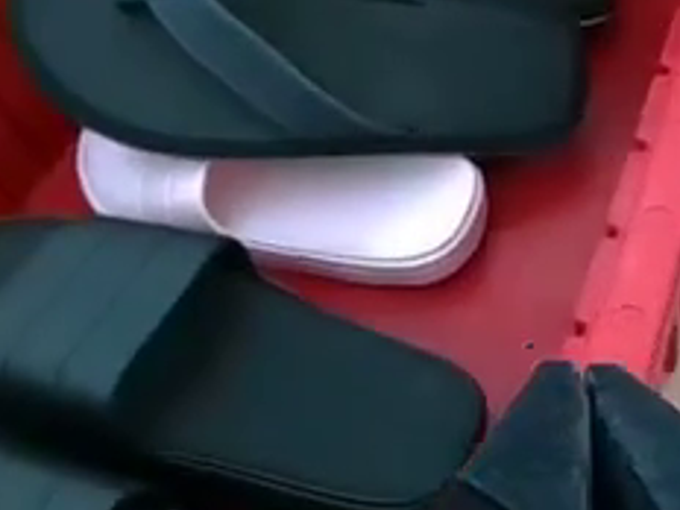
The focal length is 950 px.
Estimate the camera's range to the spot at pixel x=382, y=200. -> 48.5 centimeters.
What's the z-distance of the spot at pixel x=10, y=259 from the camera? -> 41.7 centimeters.
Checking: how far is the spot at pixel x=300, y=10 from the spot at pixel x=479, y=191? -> 13.3 centimeters.
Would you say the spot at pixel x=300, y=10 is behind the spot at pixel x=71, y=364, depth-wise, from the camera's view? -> Yes.
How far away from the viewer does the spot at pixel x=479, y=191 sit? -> 47.3 centimeters.
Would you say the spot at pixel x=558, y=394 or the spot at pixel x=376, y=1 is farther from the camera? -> The spot at pixel x=376, y=1.
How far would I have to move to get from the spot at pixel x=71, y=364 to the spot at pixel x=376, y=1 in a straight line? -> 25.4 centimeters.
